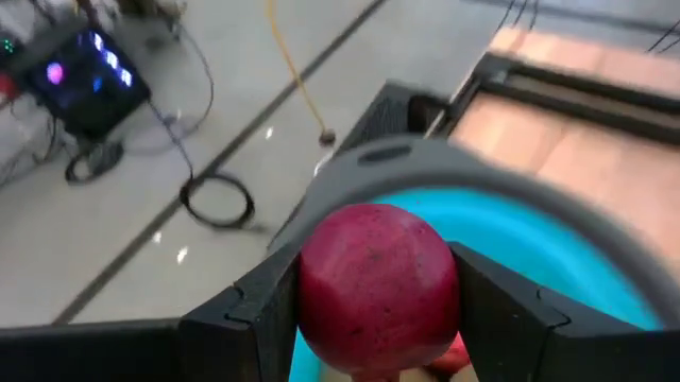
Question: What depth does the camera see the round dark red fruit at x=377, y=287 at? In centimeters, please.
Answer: Maybe 8.4 cm.

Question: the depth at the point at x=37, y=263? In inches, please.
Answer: It's roughly 63.8 in from the lens.

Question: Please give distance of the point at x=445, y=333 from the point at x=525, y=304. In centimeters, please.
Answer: Straight line: 2.7 cm.

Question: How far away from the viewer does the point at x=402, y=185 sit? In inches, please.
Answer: It's roughly 7.6 in from the lens.

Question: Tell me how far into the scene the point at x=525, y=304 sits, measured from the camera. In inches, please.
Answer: 2.6 in.

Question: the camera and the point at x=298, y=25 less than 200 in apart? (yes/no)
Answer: yes

